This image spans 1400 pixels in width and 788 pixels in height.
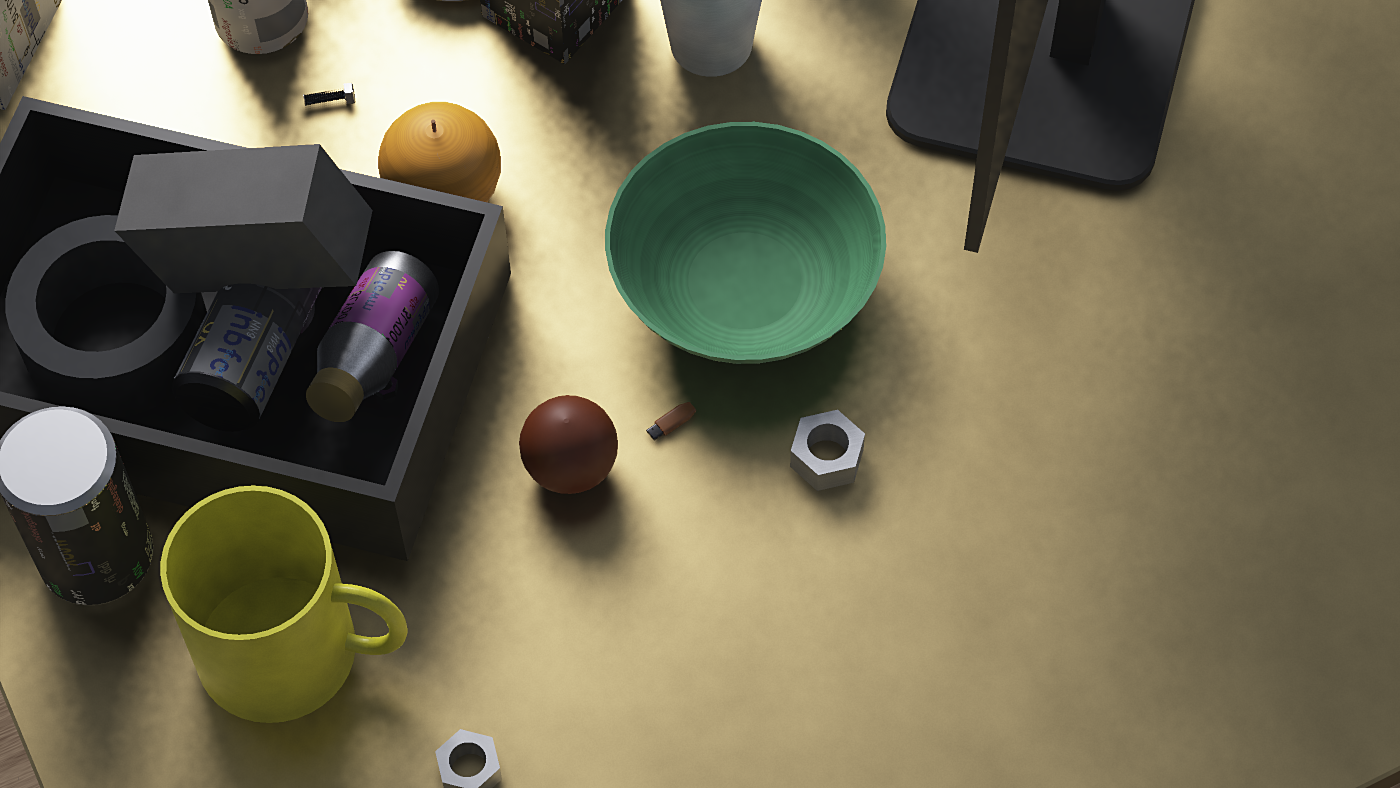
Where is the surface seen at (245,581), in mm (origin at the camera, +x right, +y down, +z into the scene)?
(-258, 106, 1592)

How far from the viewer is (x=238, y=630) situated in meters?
1.582

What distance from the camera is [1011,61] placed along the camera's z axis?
4.647ft

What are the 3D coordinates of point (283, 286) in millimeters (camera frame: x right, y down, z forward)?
(-239, -62, 1609)

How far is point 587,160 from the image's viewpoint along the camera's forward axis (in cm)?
174.0

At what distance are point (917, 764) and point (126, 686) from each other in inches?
17.44

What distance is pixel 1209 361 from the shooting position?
5.471 ft

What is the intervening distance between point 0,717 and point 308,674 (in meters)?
1.109

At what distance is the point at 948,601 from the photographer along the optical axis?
1.592m

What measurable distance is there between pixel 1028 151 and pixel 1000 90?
331 mm

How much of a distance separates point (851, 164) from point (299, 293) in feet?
1.101

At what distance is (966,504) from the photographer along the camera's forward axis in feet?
5.323

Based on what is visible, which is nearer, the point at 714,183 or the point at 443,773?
the point at 443,773

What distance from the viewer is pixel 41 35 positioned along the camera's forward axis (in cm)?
178.5

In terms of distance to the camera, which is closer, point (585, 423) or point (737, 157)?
point (585, 423)

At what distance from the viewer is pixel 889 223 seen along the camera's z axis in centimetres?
171.6

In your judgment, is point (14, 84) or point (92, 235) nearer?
point (92, 235)

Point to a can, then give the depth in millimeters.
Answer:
(240, 353), 1585 millimeters
